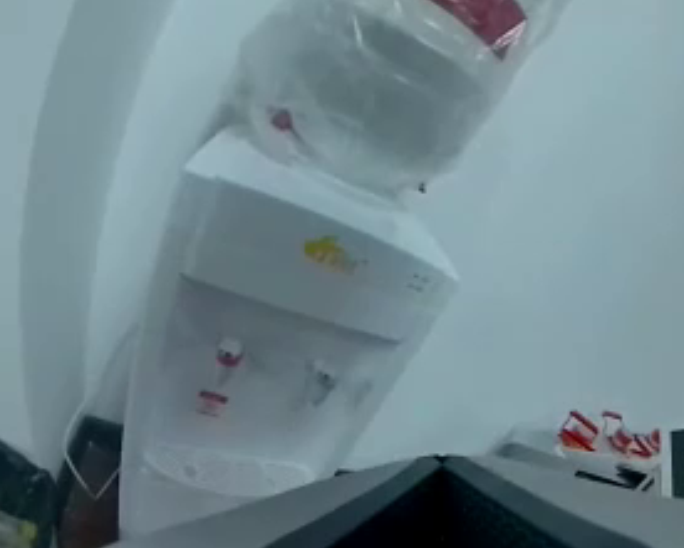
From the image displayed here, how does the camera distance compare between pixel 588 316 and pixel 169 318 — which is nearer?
pixel 169 318

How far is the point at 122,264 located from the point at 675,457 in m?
0.786

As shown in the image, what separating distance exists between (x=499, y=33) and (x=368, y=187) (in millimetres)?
223

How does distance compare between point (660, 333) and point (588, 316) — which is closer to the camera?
point (588, 316)

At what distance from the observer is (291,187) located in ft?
1.193

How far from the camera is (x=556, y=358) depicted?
908mm

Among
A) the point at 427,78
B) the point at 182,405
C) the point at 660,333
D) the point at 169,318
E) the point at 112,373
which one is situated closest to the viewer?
the point at 427,78

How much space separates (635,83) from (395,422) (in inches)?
39.61

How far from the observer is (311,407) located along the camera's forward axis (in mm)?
505

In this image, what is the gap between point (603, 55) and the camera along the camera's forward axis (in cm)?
54.2

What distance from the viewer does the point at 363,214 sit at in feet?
1.283

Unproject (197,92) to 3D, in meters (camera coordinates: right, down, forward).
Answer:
(-0.233, -0.272, 0.550)

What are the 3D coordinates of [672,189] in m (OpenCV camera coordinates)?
(0.831, -0.220, 0.696)

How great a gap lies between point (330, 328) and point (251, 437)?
23.3 centimetres

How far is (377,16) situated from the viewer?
1.014 feet

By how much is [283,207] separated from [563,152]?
0.602 m

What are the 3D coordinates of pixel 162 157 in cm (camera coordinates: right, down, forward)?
(-29.5, -18.2, 59.1)

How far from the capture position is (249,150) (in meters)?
0.408

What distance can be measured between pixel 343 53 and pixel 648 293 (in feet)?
3.481

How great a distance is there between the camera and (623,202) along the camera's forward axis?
2.297ft

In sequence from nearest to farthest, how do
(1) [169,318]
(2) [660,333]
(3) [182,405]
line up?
(1) [169,318] < (3) [182,405] < (2) [660,333]

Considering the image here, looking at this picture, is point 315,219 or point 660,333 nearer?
point 315,219

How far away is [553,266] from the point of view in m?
0.761
